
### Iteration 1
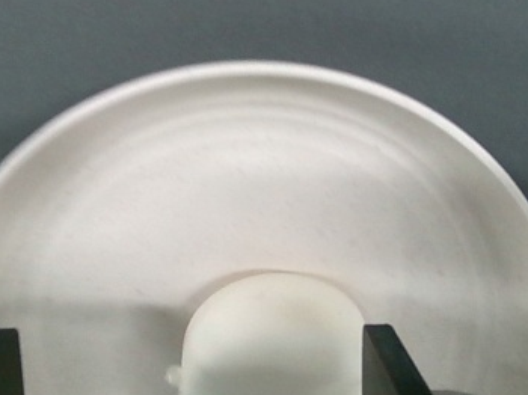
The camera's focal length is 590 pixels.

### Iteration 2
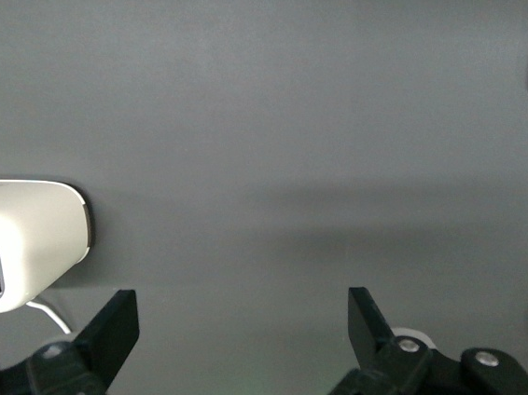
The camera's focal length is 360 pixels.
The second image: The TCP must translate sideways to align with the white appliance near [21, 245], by 27cm left.
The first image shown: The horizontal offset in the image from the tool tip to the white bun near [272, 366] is 2cm right.
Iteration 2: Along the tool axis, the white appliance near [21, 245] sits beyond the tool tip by 25cm.
